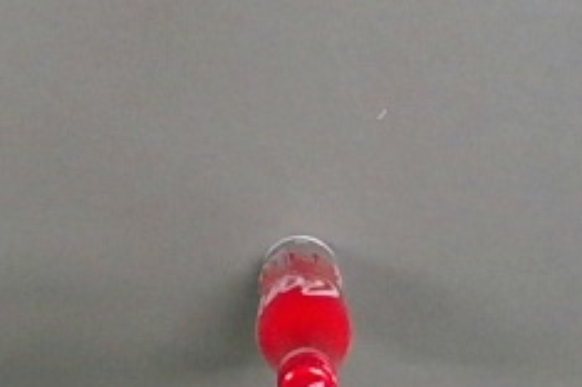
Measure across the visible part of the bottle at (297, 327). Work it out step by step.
Physical size ≈ 5.2 cm
Opposite edges: (258, 327), (350, 327)
Apparent size = 350 - 258 = 92 px
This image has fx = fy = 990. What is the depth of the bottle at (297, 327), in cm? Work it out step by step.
Depth = focal length × physical size / apparent size = 990 × 5.2 / 92 = 56.0 cm
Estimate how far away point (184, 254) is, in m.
0.637
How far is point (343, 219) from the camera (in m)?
0.634
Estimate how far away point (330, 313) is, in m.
0.553
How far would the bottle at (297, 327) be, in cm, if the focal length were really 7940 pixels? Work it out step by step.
Depth = focal length × physical size / apparent size = 7940 × 5.2 / 92 = 448.8 cm
